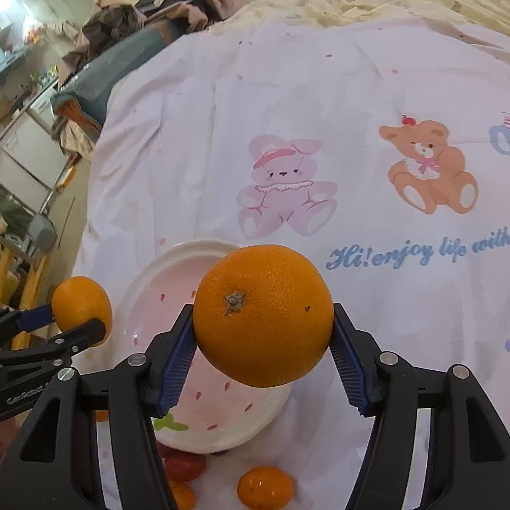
Looking at the picture, what's the actual width of the small orange near (262, 305)? Answer in centimetres.
Answer: 5.6
I'd like the distance from the camera to the small orange near (262, 305). Answer in centimetres.
Answer: 9.2
I'd like to know which is nearer the camera: the white sheet near (201, 167) or the pink bunny near (285, 193).
Answer: pink bunny
